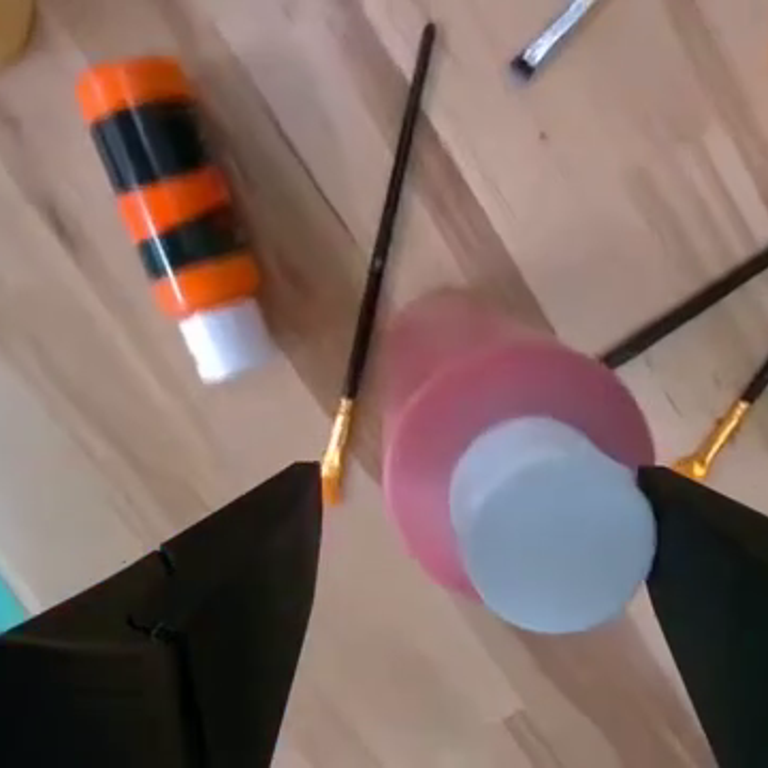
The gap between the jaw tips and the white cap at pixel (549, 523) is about 1.6 cm.
